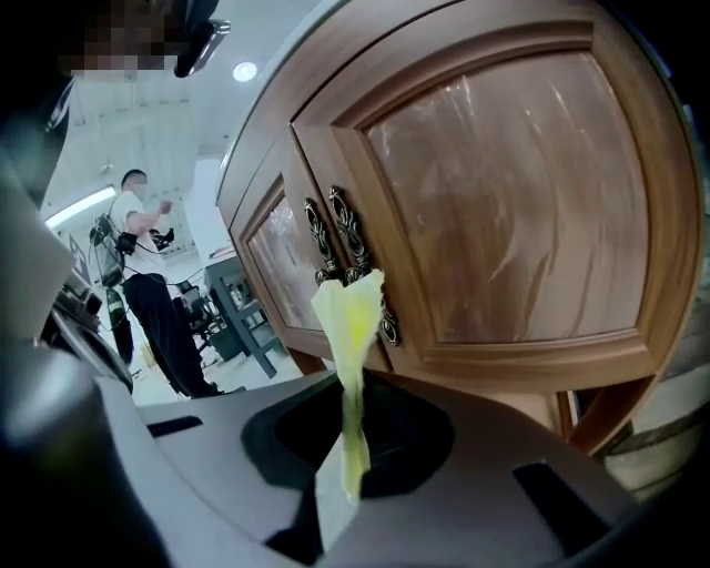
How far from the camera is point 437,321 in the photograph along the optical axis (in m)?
0.12

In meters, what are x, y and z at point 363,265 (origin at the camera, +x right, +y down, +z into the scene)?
(0.007, -0.016, 0.128)

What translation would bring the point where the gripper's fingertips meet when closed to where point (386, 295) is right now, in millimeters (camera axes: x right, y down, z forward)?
(33, -46, 24)

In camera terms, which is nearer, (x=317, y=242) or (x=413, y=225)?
(x=413, y=225)

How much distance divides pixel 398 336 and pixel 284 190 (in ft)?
0.59

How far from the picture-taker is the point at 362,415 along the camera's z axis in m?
0.09

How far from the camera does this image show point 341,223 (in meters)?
0.12

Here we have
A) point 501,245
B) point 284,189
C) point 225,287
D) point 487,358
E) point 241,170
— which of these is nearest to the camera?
point 501,245

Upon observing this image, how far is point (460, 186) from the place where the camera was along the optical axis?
0.249 feet

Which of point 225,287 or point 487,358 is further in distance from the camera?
point 225,287

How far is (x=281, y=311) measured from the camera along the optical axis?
0.29 metres

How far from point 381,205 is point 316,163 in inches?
2.59

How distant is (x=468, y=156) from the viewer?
6.6 centimetres

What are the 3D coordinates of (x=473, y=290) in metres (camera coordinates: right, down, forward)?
(0.077, 0.002, 0.095)

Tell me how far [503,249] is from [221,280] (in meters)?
1.09

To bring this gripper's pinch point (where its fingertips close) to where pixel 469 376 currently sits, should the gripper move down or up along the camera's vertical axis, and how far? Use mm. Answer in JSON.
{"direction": "down", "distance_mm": 22}

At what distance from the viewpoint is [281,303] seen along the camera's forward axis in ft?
0.92

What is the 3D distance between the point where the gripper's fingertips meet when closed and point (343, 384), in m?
0.02

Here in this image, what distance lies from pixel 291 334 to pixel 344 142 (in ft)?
0.99

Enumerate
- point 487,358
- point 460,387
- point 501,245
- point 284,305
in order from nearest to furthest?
point 501,245 < point 487,358 < point 460,387 < point 284,305

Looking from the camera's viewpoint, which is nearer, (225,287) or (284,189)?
(284,189)

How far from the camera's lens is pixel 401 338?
13.9 cm

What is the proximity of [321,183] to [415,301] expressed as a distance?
11.7 cm

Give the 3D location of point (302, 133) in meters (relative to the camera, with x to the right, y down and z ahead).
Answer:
(-0.043, -0.128, 0.107)

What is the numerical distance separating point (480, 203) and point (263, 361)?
1177 mm

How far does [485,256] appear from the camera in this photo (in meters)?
0.08

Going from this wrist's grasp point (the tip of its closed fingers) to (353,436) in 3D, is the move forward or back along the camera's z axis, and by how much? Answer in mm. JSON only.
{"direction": "back", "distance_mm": 19}
